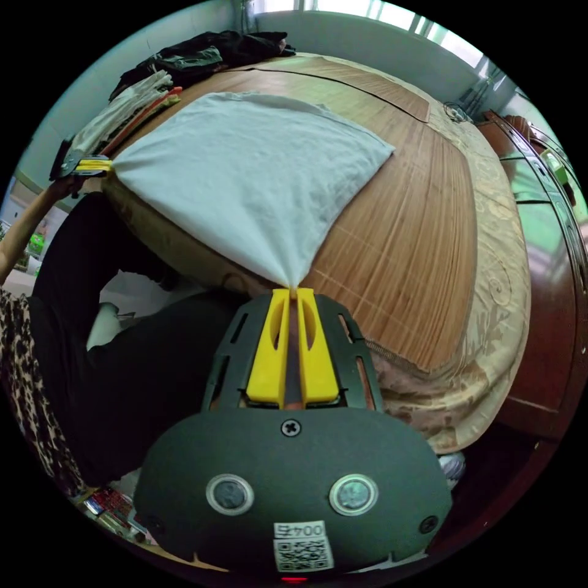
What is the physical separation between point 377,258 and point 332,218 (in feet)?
0.284

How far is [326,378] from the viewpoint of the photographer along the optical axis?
0.216 ft

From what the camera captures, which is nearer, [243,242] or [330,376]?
[330,376]

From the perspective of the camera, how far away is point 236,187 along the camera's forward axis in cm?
22.2

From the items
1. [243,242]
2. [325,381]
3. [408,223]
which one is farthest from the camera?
[408,223]

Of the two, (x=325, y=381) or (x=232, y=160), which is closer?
(x=325, y=381)

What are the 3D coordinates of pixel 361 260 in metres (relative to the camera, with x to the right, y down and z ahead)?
(0.092, -0.053, 0.229)

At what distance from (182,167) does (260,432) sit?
399 millimetres

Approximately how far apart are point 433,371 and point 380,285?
6.69 inches

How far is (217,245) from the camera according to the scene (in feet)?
0.675

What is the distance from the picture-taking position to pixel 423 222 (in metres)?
0.246

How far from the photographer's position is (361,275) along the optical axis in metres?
0.225

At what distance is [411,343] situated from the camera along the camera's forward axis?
8.28 inches

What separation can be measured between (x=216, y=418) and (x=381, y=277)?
243 millimetres

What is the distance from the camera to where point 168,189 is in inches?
8.42

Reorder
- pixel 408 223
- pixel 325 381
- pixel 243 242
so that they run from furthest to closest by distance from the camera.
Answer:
pixel 408 223, pixel 243 242, pixel 325 381

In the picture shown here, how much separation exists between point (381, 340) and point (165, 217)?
0.394 m

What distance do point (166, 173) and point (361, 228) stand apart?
378 mm

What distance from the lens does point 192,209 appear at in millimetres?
209

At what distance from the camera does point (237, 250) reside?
20.0 cm

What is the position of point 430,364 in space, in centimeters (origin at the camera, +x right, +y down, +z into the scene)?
(21.1, 10.4, 20.6)

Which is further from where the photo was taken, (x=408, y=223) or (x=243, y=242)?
(x=408, y=223)

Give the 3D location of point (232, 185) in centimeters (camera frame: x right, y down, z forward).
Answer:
(-9.9, -17.4, 22.3)
